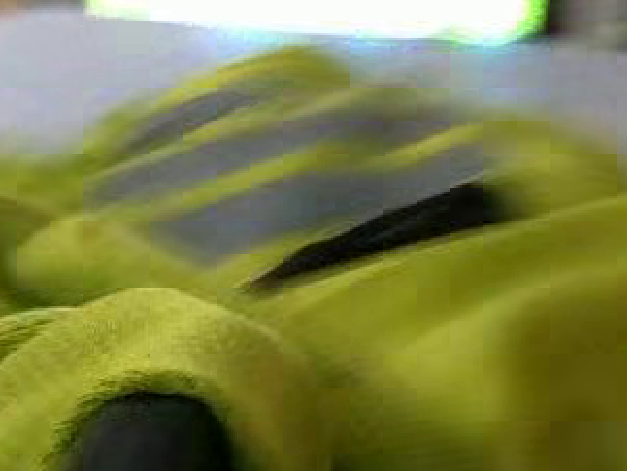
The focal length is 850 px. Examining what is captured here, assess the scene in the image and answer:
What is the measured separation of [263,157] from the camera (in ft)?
0.751

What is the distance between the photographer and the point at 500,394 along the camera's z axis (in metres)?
0.101

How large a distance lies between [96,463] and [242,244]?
0.126 metres

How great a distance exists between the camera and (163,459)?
0.071m

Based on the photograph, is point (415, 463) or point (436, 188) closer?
point (415, 463)

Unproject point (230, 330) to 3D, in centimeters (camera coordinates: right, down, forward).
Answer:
(-0.9, 1.0, 9.1)

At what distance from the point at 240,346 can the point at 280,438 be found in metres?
0.011

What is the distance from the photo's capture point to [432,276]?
146 mm

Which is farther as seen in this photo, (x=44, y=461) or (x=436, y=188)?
(x=436, y=188)

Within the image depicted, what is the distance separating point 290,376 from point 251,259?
0.100m

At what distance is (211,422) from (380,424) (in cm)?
2.9

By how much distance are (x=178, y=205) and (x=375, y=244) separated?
0.208 feet

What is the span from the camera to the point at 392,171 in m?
0.204

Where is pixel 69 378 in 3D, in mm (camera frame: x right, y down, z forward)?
(-27, 16, 97)

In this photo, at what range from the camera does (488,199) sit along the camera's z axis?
7.56 inches

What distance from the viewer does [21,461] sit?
95 millimetres

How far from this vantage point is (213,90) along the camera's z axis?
10.49 inches

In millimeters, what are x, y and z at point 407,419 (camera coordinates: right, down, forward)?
(11, 22, 100)

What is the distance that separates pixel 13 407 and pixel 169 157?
145 millimetres

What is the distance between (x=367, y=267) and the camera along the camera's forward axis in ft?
0.509
